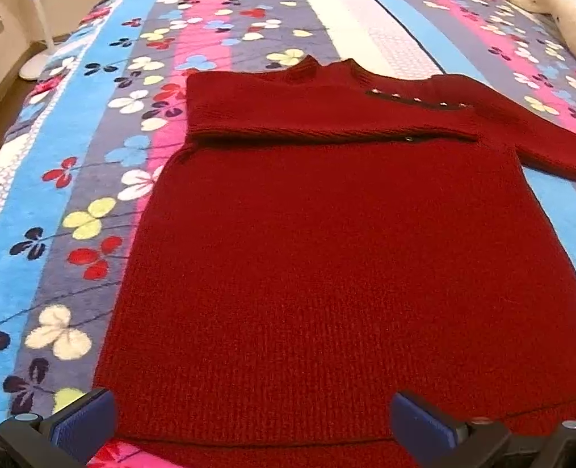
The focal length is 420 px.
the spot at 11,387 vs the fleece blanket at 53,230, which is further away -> The fleece blanket at 53,230 is deeper.
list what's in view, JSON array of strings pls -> ["dark red knitted garment", "striped floral cloth", "gripper fingers"]
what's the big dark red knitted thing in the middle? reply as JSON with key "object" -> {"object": "garment"}
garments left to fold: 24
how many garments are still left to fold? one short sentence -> There are 24 garments left to fold.
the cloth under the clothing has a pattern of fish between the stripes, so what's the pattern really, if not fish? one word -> Flowers
